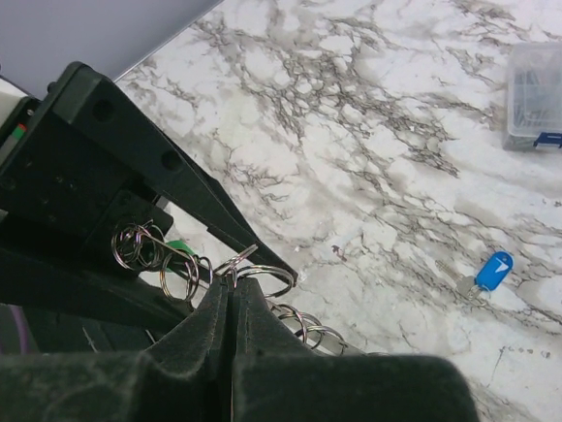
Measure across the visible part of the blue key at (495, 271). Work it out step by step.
Real span ≈ 2.3 cm
Edge pixels: (485, 263), (503, 278)
Span in pixels = √((503 − 485)² + (278 − 263)²) = 23 px
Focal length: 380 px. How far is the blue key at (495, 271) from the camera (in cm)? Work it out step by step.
Depth = focal length × real span / span in pixels = 380 × 2.3 / 23 = 38.0 cm
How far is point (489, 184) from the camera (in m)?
0.439
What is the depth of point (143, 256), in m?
0.185
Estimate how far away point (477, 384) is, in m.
0.360
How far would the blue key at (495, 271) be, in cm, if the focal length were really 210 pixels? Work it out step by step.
Depth = focal length × real span / span in pixels = 210 × 2.3 / 23 = 21.0 cm
